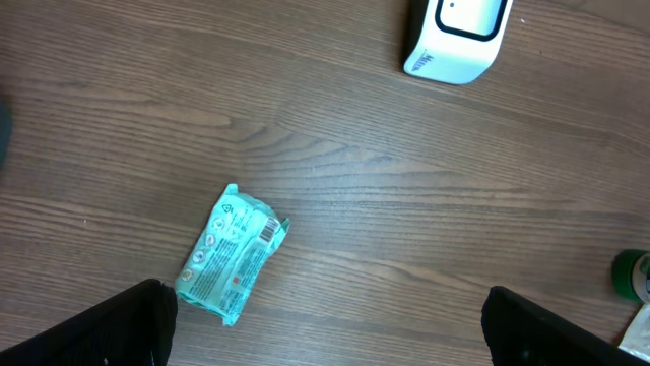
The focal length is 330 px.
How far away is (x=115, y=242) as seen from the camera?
1.085 feet

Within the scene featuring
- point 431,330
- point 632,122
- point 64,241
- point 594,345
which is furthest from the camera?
point 632,122

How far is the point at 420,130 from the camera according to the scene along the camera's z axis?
0.393m

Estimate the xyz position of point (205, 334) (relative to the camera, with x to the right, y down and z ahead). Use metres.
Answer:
(-0.125, 0.157, 0.341)

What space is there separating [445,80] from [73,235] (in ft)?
1.429

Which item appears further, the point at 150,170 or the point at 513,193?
the point at 513,193

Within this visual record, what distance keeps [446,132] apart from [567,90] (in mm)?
186

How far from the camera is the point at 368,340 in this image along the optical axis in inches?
14.55

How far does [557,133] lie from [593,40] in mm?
144

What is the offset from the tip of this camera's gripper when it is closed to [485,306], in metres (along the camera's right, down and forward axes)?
(0.048, 0.002, 0.001)

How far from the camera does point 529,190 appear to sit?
414 millimetres

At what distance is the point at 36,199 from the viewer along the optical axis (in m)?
0.321

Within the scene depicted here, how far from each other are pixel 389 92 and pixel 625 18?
14.34 inches

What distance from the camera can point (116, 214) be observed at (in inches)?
13.09

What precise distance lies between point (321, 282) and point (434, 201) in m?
0.161

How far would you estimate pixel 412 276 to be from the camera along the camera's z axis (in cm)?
38.2

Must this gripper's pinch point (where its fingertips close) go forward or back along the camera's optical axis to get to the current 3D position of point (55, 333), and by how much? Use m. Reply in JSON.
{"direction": "back", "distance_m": 0.033}

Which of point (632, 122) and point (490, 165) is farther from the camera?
point (632, 122)

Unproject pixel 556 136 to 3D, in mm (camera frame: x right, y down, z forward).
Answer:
(299, -61, 425)

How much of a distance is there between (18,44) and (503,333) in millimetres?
462

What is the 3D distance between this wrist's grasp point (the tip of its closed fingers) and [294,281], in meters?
0.275

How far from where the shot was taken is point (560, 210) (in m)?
0.420

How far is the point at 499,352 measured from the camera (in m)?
0.087

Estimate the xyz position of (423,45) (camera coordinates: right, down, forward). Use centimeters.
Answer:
(10.0, -14.3, 33.9)

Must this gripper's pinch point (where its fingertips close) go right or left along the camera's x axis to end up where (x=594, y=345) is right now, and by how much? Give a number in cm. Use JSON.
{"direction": "right", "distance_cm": 5.2}

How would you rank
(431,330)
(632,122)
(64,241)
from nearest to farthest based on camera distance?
(64,241)
(431,330)
(632,122)

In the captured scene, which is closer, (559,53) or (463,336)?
(463,336)
